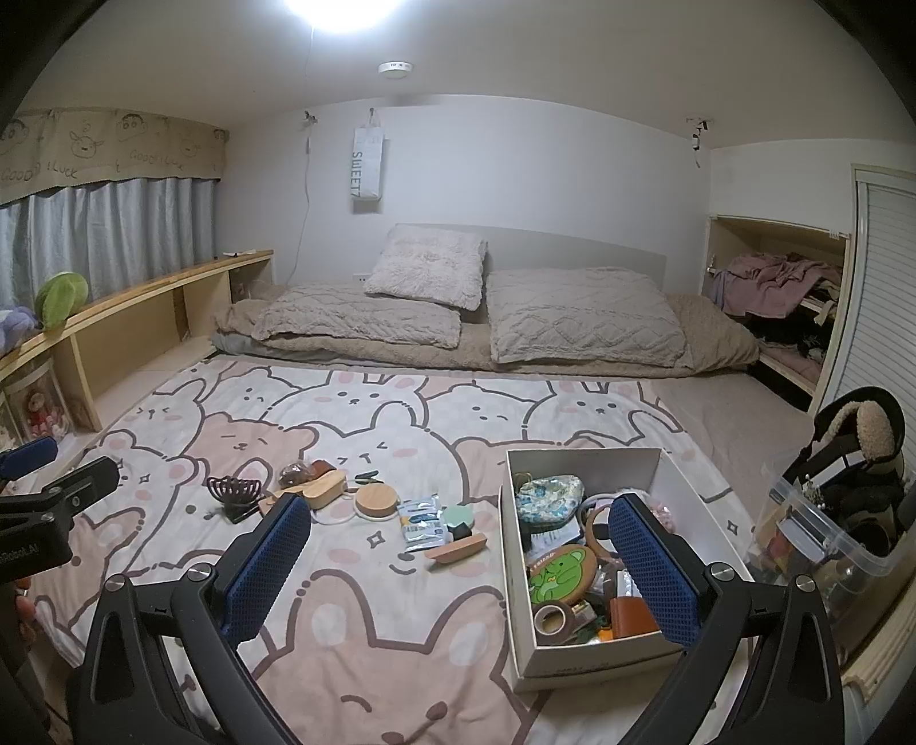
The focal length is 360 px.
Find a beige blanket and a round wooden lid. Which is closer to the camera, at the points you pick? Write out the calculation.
Beige blanket: pixel (720, 342), depth: about 99.9 cm
Round wooden lid: pixel (376, 500), depth: about 52.4 cm
Comparison: 52.4 < 99.9
Answer: round wooden lid
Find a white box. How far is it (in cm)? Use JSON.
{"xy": [612, 469], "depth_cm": 51.3}
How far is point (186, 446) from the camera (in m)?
0.59
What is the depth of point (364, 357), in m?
1.02
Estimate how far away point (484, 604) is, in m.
0.38
